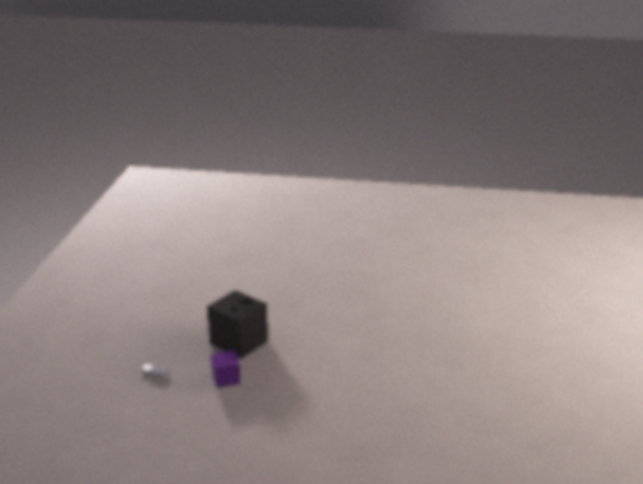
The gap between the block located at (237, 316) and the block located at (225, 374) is 1.0 inches.
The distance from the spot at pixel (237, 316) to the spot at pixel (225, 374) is 3.4 inches.
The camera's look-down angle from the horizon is 27 deg.
